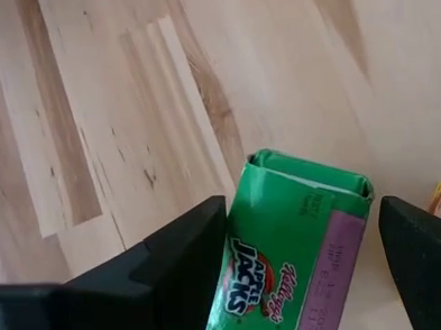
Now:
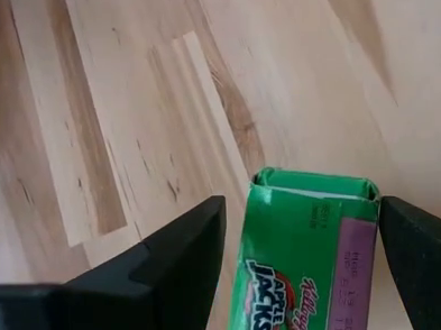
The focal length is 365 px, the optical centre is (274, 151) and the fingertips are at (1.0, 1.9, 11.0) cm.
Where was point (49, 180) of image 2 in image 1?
[20, 169]
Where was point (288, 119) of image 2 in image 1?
[267, 107]
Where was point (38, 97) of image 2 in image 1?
[6, 84]
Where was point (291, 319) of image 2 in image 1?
[266, 301]
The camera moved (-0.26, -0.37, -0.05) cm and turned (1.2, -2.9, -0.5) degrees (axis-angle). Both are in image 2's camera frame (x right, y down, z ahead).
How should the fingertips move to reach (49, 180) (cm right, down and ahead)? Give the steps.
Match in image 1: (20, 169)
Lens distortion: small
With the camera's turn undone = (20, 169) rotated by (-1.2, 2.9, 0.5) degrees = (46, 174)
Disparity in y = 174 - 180 = -6 px, too small to triangulate
Depth ≈ 26.2 cm
Right of the camera ≈ -16.3 cm
Down from the camera ≈ 2.1 cm
From the fingertips = (right, down, depth) - fingertips = (-16.3, 2.1, 26.2) - (1.0, 1.9, 11.0) = (-17.3, 0.2, 15.2) cm
Between the fingers? no
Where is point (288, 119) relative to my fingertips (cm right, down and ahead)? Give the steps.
Match in image 1: (267, 107)
Lens distortion: small
With the camera's turn undone = (267, 107) rotated by (-1.2, 2.9, 0.5) degrees = (286, 115)
Disparity in y = 115 - 119 = -4 px, too small to triangulate
Depth ≈ 24.8 cm
Right of the camera = (x - centre x) × depth / focal length = (288 - 274) × 24.8 / 365 = 1.0 cm
Down from the camera = (y - centre y) × depth / focal length = (119 - 151) × 24.8 / 365 = -2.2 cm
From the fingertips = (right, down, depth) - fingertips = (1.0, -2.2, 24.8) - (1.0, 1.9, 11.0) = (0.0, -4.1, 13.8) cm
Between the fingers? no
